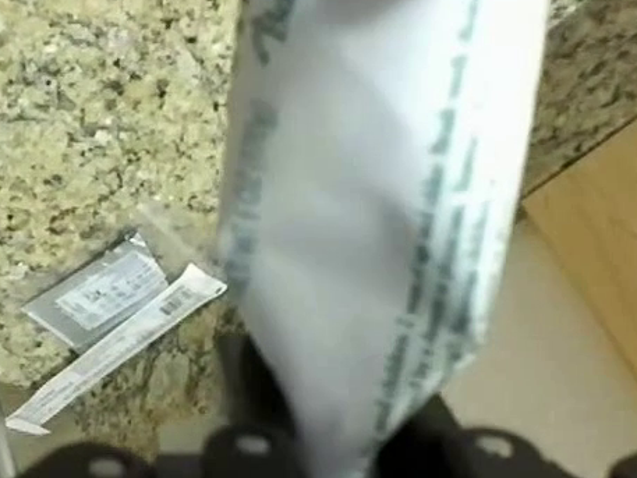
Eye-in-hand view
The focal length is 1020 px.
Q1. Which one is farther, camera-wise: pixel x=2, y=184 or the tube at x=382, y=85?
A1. pixel x=2, y=184

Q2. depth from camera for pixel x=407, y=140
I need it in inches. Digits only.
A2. 4.6

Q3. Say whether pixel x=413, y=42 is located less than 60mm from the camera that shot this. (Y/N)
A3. N

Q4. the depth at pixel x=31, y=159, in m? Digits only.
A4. 0.525

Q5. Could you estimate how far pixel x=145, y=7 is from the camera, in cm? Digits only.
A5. 48.5

